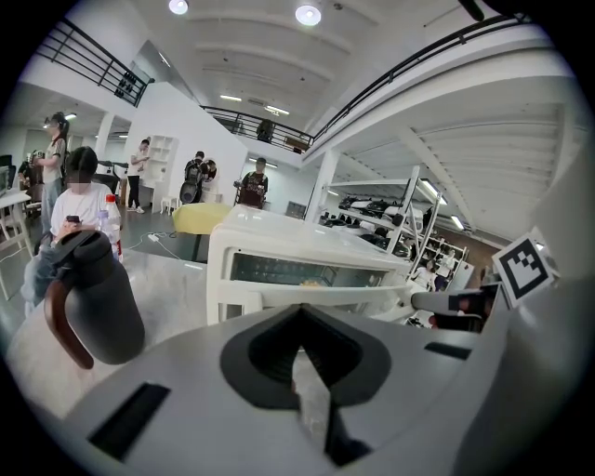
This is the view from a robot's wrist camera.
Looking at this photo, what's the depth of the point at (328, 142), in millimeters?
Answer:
2798 mm
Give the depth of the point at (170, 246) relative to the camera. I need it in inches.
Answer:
63.9 in
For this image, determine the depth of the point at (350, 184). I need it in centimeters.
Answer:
193.5 cm
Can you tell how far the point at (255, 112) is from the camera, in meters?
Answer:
4.016 m
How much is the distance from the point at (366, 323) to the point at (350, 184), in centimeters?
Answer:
216.7 cm
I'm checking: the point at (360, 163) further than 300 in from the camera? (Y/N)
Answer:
N
